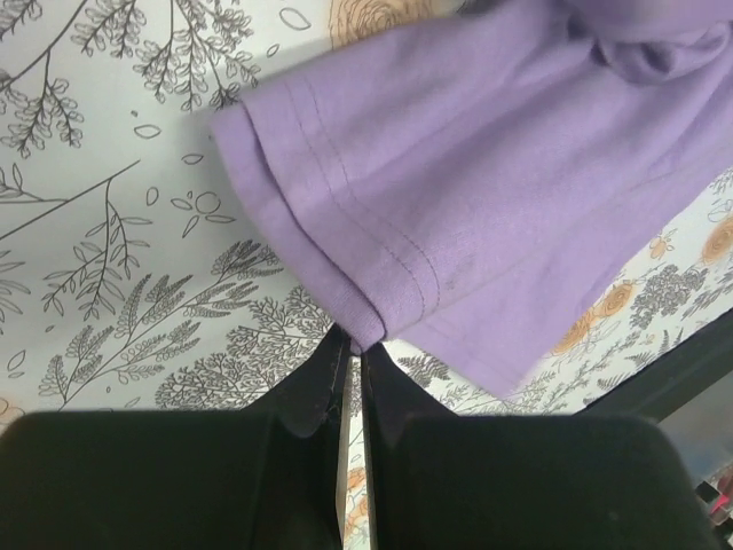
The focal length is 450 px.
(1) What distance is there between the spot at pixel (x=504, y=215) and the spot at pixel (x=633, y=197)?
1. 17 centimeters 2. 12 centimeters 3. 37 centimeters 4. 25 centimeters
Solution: 2.
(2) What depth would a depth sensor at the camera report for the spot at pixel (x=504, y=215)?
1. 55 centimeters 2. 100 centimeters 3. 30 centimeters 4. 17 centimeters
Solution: 4.
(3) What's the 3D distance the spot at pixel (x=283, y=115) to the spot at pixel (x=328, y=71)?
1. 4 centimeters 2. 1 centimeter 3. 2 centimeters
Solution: 3.
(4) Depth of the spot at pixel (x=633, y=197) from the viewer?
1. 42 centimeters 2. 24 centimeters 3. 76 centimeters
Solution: 2.
